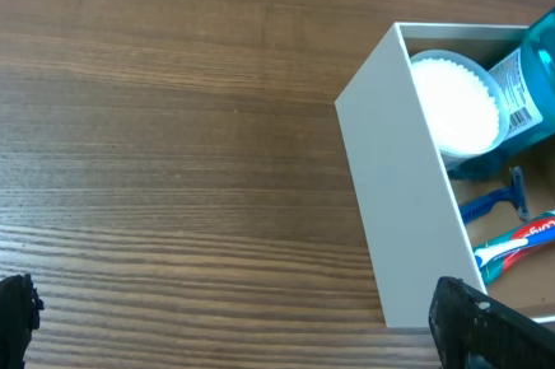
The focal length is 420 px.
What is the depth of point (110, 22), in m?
0.354
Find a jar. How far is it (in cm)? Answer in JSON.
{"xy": [453, 106], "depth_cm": 27.9}
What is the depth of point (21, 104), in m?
0.311
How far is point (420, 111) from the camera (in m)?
0.246
